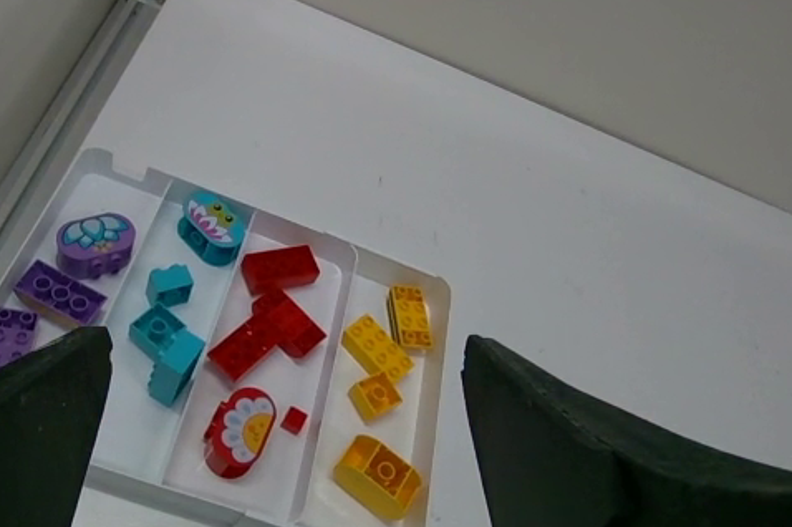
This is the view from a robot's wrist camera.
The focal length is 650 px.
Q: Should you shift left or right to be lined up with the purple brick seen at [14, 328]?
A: Left.
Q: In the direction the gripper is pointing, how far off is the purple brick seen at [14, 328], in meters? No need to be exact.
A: Roughly 0.19 meters.
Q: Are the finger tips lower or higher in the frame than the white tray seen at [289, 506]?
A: Higher.
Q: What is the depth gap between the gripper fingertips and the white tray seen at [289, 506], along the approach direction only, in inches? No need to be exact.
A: Roughly 4 inches.
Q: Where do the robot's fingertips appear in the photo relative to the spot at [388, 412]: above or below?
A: Above.
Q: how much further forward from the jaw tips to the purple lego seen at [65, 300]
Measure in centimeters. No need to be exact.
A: Roughly 21 centimeters.
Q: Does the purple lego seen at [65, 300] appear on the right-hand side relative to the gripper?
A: No.
